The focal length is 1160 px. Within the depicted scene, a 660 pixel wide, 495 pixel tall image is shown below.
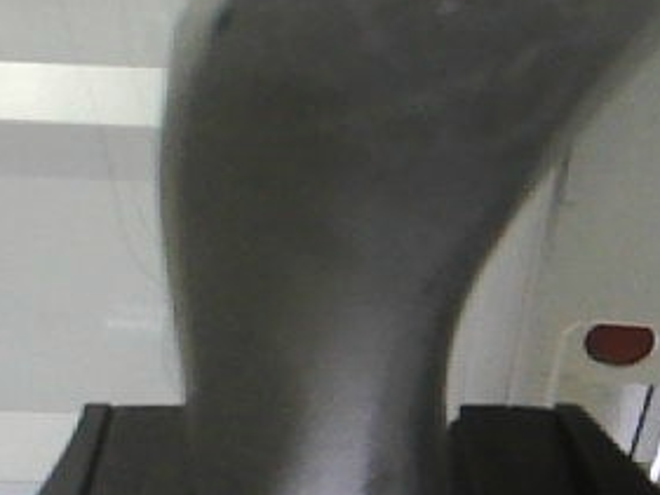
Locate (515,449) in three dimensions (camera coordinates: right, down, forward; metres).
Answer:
(0.016, 0.017, 0.099)

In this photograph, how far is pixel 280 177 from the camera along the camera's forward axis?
0.225 ft

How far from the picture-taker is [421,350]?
0.257 ft

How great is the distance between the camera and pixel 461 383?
0.765 feet

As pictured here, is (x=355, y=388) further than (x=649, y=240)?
No

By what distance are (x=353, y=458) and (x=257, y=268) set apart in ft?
0.062

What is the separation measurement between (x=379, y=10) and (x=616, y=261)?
6.05 inches

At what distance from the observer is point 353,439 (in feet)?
0.272

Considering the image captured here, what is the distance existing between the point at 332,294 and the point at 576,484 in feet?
0.107

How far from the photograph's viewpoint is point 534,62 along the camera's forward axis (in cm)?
6.6

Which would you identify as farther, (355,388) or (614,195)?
(614,195)

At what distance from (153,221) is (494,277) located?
0.213 ft

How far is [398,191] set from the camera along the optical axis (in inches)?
2.72

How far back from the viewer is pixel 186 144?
68 mm

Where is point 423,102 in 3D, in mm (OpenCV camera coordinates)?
(5, -8, 67)

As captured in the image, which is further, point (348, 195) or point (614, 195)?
point (614, 195)

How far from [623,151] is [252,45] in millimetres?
143

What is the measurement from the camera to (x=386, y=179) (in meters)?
0.069

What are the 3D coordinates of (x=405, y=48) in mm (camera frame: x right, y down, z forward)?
(4, -11, 65)

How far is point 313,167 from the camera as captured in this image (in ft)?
0.224
